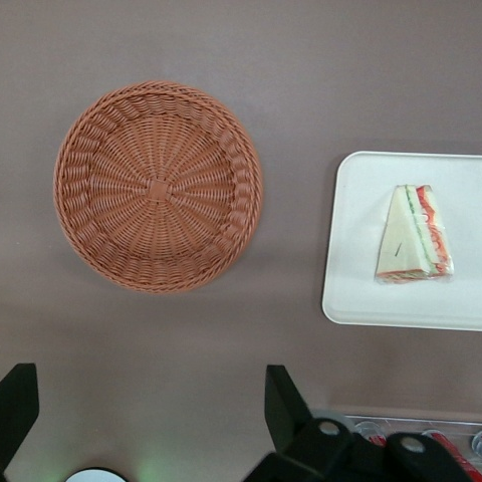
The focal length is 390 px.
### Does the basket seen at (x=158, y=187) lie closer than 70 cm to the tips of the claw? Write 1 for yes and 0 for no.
1

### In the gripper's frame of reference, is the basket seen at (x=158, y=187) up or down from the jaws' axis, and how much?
6.9 cm up

